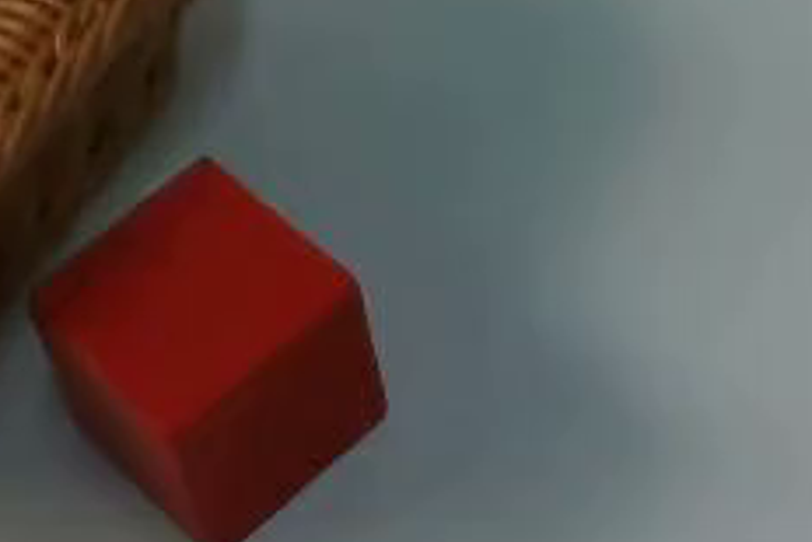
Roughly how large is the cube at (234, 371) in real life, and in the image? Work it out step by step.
Physical size ≈ 6.8 cm
Edges: (109, 224), (320, 471)
Size in the image = sqrt((320 - 109)^2 + (471 - 224)^2) = 325 px
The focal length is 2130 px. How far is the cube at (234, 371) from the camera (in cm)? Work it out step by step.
Depth = focal length * physical size / size in the image = 2130 * 6.8 / 325 = 44.6 cm
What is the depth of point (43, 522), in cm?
44.8
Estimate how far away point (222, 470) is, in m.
0.42
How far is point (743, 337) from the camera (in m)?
0.46
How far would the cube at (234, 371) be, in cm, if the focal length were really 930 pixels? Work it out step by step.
Depth = focal length * physical size / size in the image = 930 * 6.8 / 325 = 19.5 cm
